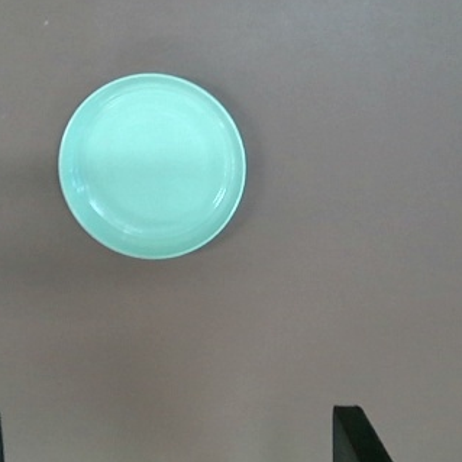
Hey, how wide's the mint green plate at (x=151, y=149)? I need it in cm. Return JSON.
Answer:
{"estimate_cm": 19.8}
